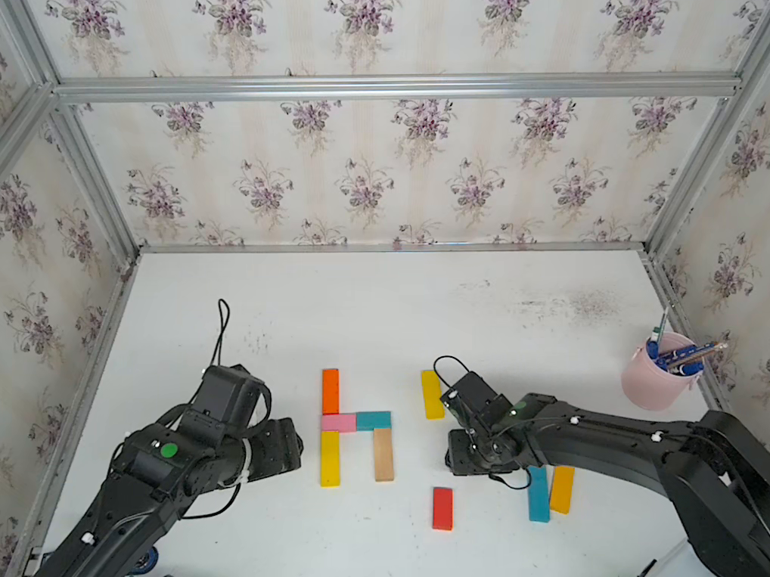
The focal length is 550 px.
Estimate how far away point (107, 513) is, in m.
0.48
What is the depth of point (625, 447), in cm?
53.1
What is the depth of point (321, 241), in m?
1.25
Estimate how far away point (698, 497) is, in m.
0.45
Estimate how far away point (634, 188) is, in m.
1.17
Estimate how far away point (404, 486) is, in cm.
89.5
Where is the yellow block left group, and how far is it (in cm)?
(330, 442), 93.3 cm
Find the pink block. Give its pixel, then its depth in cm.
(329, 420), 96.3 cm
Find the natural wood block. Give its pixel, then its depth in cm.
(384, 445), 92.5 cm
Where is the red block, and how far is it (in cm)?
(442, 497), 86.9 cm
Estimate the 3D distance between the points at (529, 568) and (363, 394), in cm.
38.2
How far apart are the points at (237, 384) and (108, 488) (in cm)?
15.2
